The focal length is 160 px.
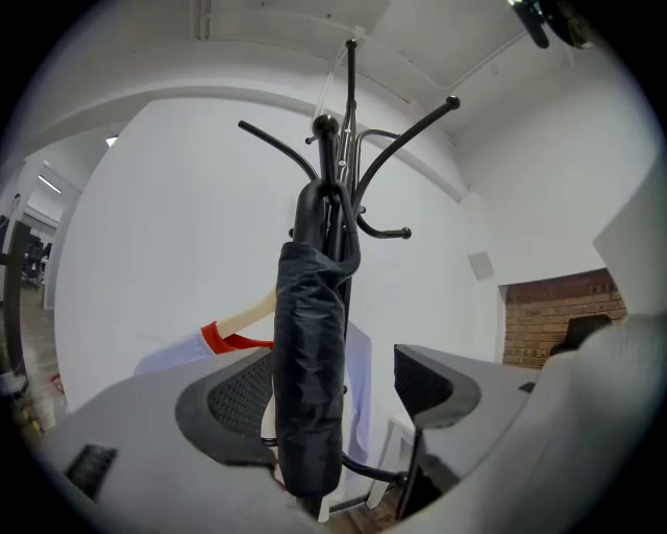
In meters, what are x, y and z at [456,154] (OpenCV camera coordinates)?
(1.439, -1.319, 1.321)

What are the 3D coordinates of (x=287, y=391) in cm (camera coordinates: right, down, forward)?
(-4.2, 11.2, 11.7)

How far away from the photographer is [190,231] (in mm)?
403

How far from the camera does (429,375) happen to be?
0.051 metres

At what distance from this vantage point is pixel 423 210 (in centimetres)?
86.6

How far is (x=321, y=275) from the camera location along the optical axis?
135 millimetres

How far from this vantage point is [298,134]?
620mm

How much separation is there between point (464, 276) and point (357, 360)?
1069mm

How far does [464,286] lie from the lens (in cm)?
91.1

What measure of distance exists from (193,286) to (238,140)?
627mm

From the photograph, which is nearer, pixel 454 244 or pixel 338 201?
pixel 338 201

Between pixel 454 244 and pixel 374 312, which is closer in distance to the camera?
pixel 374 312

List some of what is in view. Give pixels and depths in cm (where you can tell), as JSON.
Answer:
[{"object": "coat rack", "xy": [350, 99]}, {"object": "umbrella", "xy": [311, 365], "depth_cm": 11.1}]

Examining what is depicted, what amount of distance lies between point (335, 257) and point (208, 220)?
20.92 inches

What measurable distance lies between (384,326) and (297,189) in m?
0.644

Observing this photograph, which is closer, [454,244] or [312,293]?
[312,293]

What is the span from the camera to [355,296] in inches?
22.67

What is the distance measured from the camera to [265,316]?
19.9 centimetres
